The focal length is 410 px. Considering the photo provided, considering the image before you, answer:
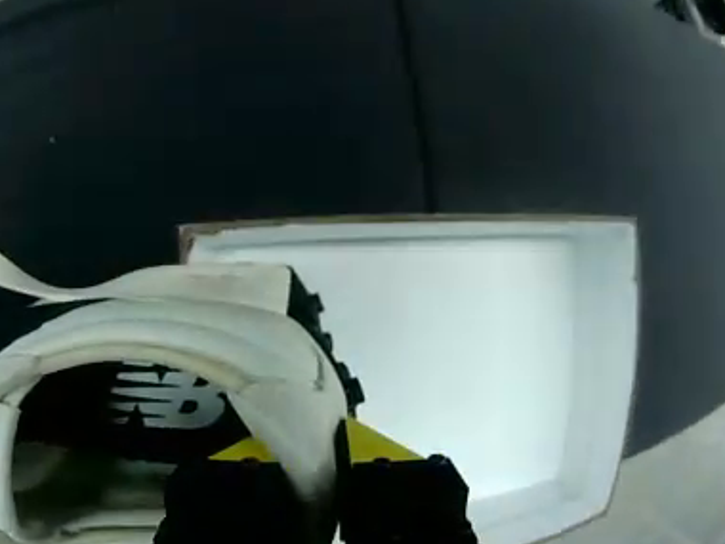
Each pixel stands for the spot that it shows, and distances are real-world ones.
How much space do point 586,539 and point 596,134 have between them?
21.73 inches

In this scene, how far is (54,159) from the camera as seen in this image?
318 millimetres

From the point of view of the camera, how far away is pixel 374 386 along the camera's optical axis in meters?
0.37

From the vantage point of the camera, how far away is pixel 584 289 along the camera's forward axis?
0.39 metres

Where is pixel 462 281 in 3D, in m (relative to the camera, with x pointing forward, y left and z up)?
(0.381, -0.097, -0.009)

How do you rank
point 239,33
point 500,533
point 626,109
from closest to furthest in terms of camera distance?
point 500,533, point 239,33, point 626,109

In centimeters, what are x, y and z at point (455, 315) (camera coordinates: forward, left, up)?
(37.9, -8.9, -4.2)

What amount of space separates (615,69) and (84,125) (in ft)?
2.16

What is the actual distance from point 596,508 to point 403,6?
0.58m

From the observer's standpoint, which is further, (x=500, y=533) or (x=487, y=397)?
(x=487, y=397)

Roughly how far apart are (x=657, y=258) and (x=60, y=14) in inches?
32.21

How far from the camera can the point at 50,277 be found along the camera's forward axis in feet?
1.05

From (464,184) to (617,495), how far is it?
1.623 ft

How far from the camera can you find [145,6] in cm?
33.1

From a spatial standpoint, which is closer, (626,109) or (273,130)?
(273,130)

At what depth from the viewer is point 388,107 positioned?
0.37m

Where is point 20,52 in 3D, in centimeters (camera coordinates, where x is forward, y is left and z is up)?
(30.2, 41.0, 27.4)

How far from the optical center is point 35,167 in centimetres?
31.4

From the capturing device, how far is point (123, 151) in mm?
332

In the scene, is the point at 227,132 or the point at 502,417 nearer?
the point at 227,132

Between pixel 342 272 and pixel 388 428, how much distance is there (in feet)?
0.52

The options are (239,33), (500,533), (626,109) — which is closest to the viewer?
(500,533)

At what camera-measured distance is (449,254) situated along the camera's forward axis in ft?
1.24
